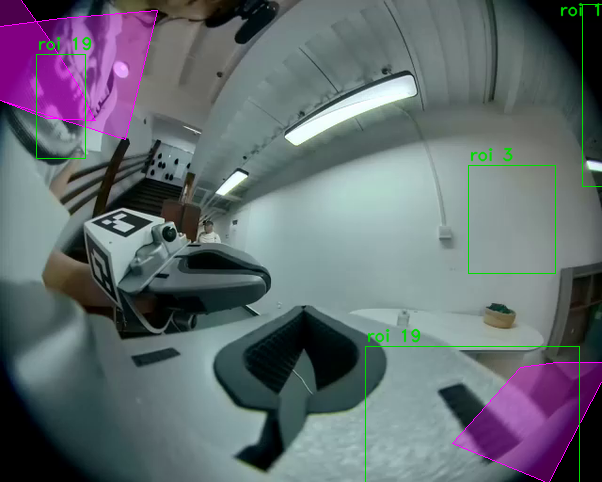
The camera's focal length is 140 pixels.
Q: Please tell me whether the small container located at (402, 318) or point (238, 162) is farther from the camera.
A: point (238, 162)
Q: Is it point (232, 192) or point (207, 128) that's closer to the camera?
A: point (207, 128)
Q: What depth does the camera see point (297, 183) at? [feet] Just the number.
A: 6.7
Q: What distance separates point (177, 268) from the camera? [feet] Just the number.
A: 0.4
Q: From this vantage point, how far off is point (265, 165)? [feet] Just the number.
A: 7.9
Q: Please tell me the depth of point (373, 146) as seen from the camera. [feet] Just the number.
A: 4.2
